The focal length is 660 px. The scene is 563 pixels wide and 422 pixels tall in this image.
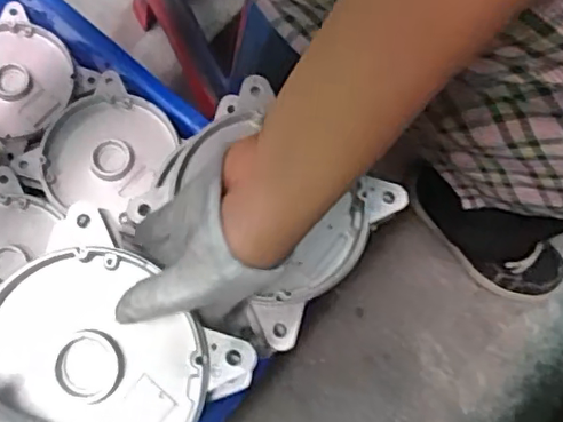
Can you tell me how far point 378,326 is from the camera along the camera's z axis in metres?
0.941

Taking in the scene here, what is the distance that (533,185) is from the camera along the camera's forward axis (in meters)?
0.663

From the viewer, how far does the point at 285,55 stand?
1.974 feet

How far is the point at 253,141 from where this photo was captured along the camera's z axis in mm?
344

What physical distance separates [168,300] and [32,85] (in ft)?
1.531

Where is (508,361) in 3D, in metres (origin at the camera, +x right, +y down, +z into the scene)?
(0.300, 0.201, 0.974)

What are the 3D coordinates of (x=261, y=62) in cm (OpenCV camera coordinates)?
(-2.0, -14.1, 61.9)

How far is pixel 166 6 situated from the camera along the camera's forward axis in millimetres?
845

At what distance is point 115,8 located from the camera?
101.6 centimetres

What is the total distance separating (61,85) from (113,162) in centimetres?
14.1

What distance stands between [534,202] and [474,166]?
67 mm

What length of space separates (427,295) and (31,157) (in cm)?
57.5

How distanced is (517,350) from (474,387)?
83 millimetres

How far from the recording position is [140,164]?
66.4cm

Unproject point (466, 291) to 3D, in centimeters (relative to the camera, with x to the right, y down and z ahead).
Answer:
(24.9, 10.7, 97.8)

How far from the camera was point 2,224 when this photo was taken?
624 millimetres

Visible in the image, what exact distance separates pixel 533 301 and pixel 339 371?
29.2 centimetres

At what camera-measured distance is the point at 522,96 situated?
1.794 ft
